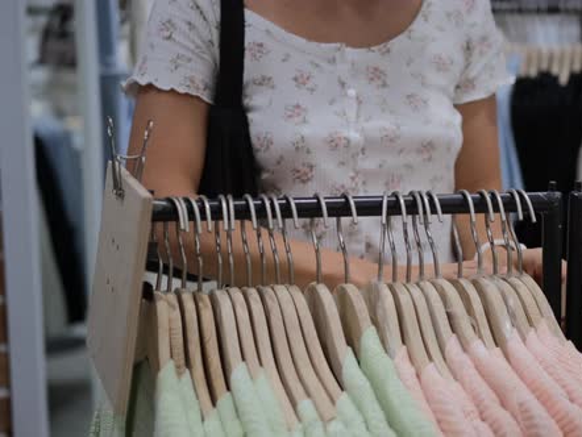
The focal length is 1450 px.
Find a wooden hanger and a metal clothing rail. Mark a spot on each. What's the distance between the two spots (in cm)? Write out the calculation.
Wooden hanger: at (261, 324), depth ≈ 167.9 cm
Metal clothing rail: at (393, 207), depth ≈ 171.1 cm
Difference in the image plane ≈ 20.4 cm
Depth difference = 171.1 - 167.9 = 3.2 cm
Distance = √(difference in the image plane² + depth difference²) = √(20.4² + 3.2²) = 20.6 cm
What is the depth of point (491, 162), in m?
2.32
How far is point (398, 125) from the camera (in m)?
2.18
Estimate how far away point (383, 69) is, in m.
2.19
